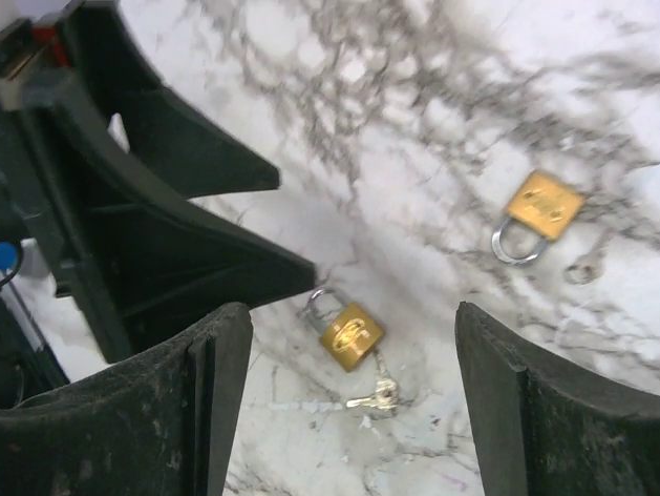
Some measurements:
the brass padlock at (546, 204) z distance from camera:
27.8 cm
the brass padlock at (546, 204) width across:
3.6 cm
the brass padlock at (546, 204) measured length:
5.9 cm
